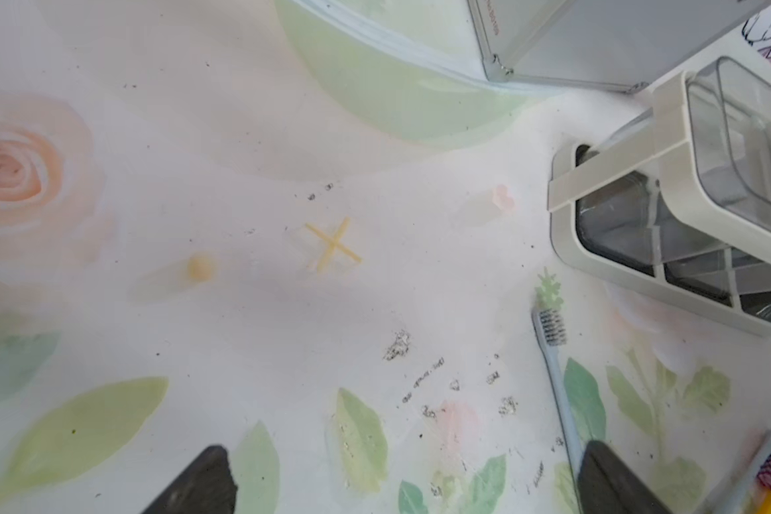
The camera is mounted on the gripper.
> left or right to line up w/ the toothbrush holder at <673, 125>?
right
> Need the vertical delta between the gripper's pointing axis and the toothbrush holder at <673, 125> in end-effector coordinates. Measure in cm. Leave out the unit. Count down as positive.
-2.7
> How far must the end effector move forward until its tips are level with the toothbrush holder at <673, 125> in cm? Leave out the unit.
15.8
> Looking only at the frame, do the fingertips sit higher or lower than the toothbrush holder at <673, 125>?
lower
